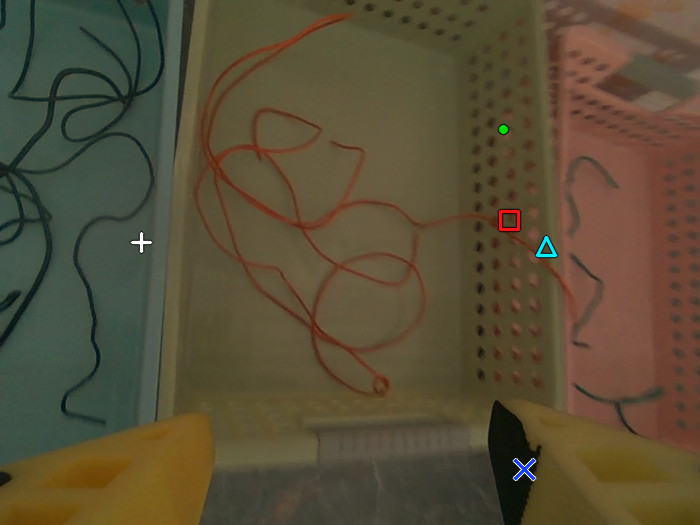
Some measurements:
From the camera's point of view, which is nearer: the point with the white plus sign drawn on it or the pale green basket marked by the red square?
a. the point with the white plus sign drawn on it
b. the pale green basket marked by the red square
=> a.
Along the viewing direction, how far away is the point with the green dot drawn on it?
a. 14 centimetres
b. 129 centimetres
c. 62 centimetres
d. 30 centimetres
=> d.
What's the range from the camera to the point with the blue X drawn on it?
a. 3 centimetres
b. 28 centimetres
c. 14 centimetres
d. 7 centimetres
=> d.
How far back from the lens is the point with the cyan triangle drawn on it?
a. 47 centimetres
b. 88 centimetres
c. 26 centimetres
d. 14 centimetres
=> c.
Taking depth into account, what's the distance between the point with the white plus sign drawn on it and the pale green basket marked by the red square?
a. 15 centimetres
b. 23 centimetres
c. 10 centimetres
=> b.
